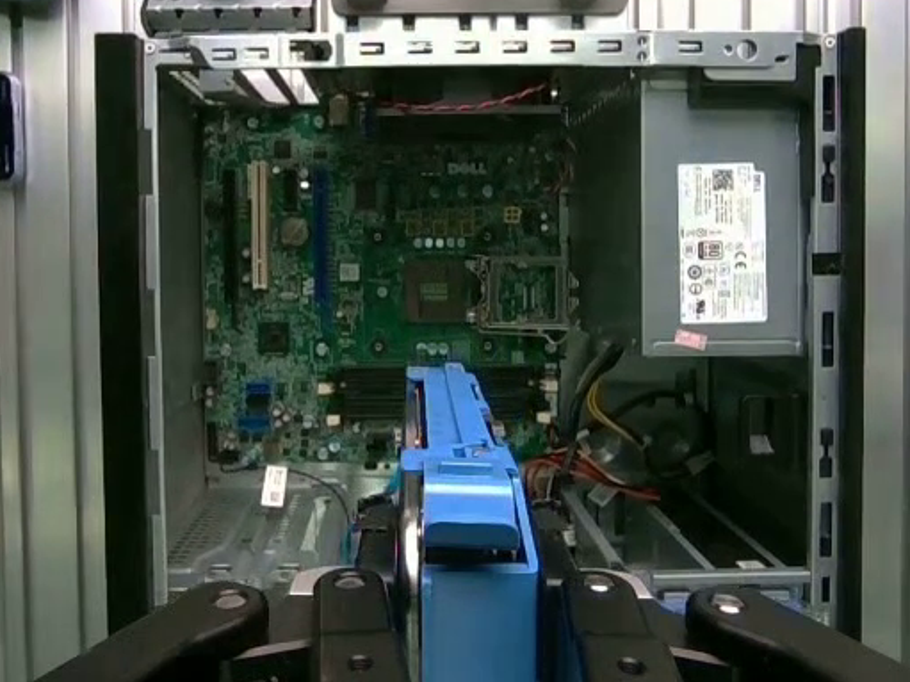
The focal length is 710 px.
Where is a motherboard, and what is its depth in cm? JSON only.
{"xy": [378, 244], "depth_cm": 48.0}
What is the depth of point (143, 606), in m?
0.327
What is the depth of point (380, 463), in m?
0.486
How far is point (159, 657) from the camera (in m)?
0.091
